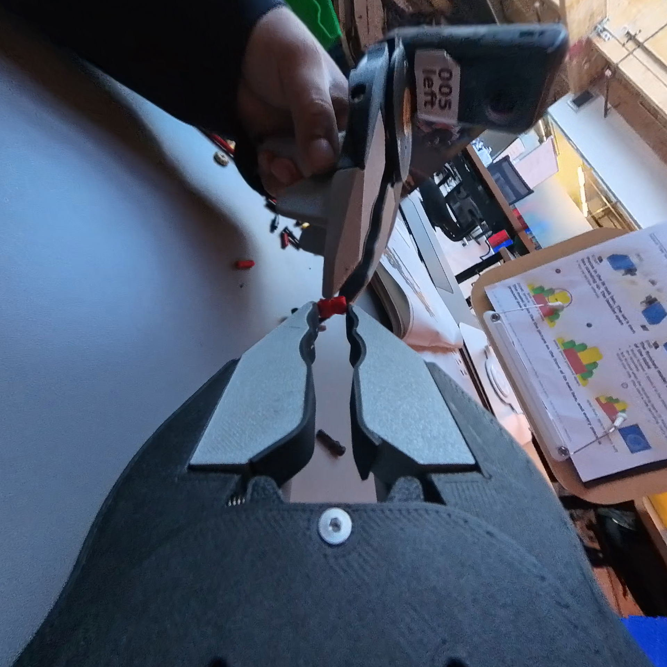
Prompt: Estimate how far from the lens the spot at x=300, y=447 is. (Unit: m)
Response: 0.071 meters.

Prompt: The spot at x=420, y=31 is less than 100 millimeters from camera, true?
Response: no

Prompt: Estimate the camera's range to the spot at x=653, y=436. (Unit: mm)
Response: Somewhere near 351 millimeters.

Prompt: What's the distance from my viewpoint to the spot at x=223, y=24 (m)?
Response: 0.168 meters.

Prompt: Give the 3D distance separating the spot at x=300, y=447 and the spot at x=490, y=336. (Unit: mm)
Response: I get 426 millimeters.

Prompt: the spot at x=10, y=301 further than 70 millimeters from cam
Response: yes

